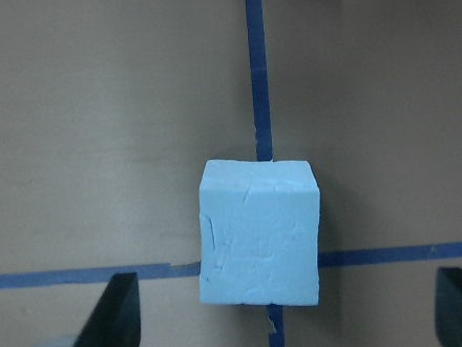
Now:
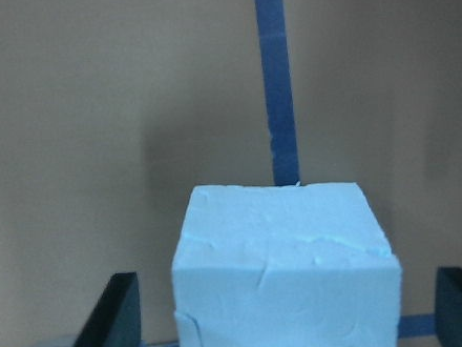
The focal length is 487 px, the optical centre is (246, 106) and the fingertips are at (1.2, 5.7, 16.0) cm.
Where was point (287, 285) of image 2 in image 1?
[260, 201]
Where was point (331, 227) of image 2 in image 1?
[286, 177]
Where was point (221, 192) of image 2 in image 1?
[224, 162]
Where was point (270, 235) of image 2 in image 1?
[252, 179]
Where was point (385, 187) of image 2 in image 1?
[327, 167]
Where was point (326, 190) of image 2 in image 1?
[287, 163]
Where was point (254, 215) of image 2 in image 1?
[244, 171]
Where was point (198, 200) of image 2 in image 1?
[211, 165]
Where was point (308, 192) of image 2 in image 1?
[276, 164]
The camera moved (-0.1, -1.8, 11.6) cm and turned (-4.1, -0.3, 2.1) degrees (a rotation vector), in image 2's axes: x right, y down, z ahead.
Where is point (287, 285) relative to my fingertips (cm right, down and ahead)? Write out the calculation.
Match in image 1: (260, 201)
Lens distortion: small
Corrected for the turn = (260, 201) rotated by (4.1, 0.3, -2.1) degrees = (265, 165)
Shift in y = 165 - 285 = -120 px
Pixels from centre = 165 - 106 = 59 px
Depth = (focal length * move down - pixels from centre * move ahead) / shift = (487 * (-1.8) - 59 * 11.6) / (-120) = (-876.6 - 684.4) / (-120) = -1561 / (-120) = 13.0 cm
Right of the camera = (x - centre x) * depth / focal length = (287 - 246) * 13.0 / 487 = 1.1 cm
Down from the camera = (y - centre y) * depth / focal length = (285 - 106) * 13.0 / 487 = 4.8 cm
Offset = (right, down, depth) - fingertips = (1.1, 4.8, 13.0) - (1.2, 5.7, 16.0) = (-0.1, -0.9, -3.0) cm
Is that point where the fingertips would close? maybe
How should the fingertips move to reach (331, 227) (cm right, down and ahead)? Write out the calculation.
Match in image 1: (286, 177)
Lens distortion: small
Corrected for the turn = (286, 177) rotated by (4.1, 0.3, -2.1) degrees = (290, 140)
Shift in y = 140 - 227 = -87 px
Pixels from centre = 140 - 106 = 34 px
Depth = (focal length * move down - pixels from centre * move ahead) / shift = (487 * (-1.8) - 34 * 11.6) / (-87) = (-876.6 - 394.4) / (-87) = -1271 / (-87) = 14.6 cm
Right of the camera = (x - centre x) * depth / focal length = (331 - 246) * 14.6 / 487 = 2.5 cm
Down from the camera = (y - centre y) * depth / focal length = (227 - 106) * 14.6 / 487 = 3.6 cm
Offset = (right, down, depth) - fingertips = (2.5, 3.6, 14.6) - (1.2, 5.7, 16.0) = (1.3, -2.1, -1.4) cm
Is that point where the fingertips would close? no
